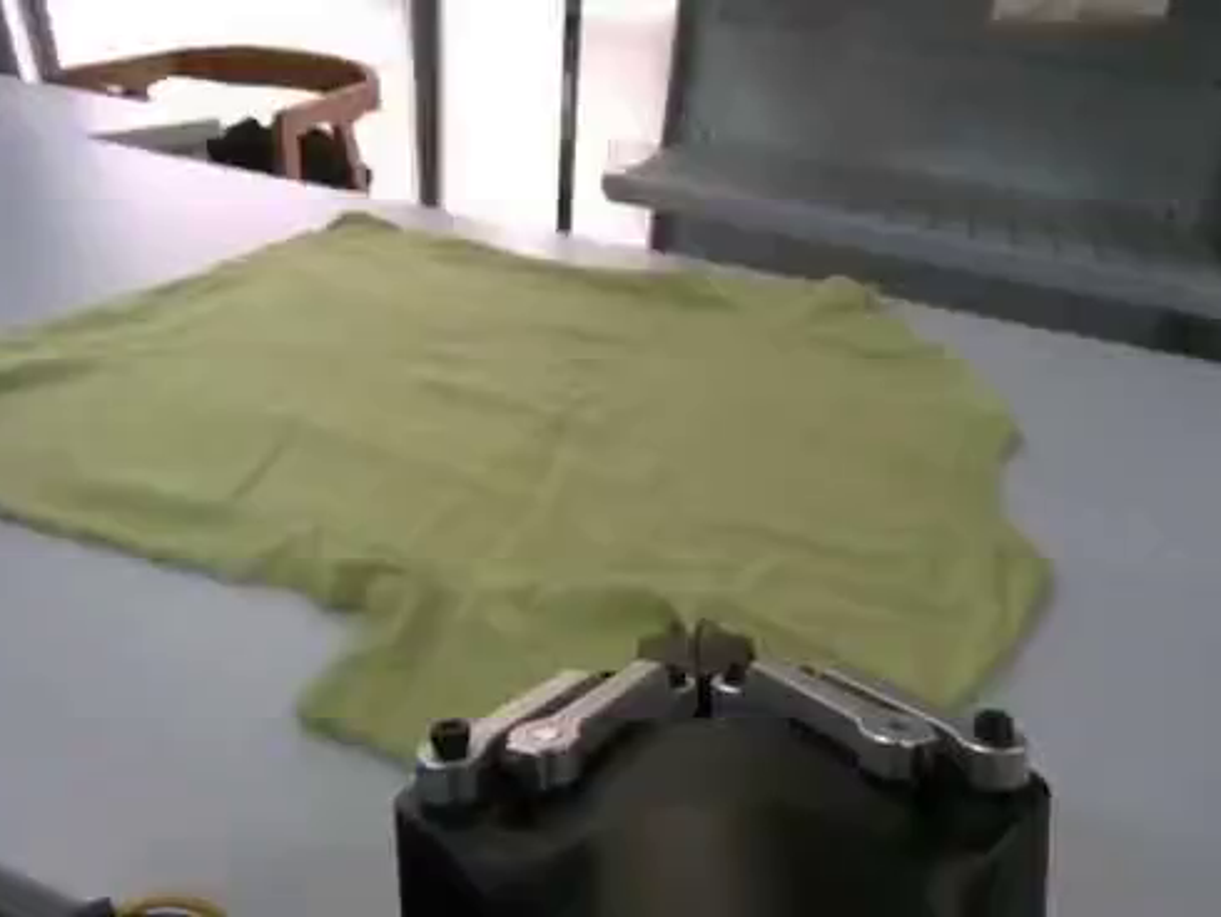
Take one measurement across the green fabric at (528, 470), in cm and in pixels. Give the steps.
Physical size: about 46.6 cm
Edge pixels: (19, 520), (1011, 424)
Size in the image = sqrt((1011 - 19)^2 + (520 - 424)^2) = 997 px
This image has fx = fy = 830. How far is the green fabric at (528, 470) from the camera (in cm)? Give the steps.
Depth = focal length * physical size / size in the image = 830 * 46.6 / 997 = 38.8 cm
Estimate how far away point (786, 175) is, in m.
1.304
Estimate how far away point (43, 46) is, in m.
2.191
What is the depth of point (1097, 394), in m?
0.525
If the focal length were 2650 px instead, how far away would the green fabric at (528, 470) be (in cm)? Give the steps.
Depth = focal length * physical size / size in the image = 2650 * 46.6 / 997 = 123.9 cm
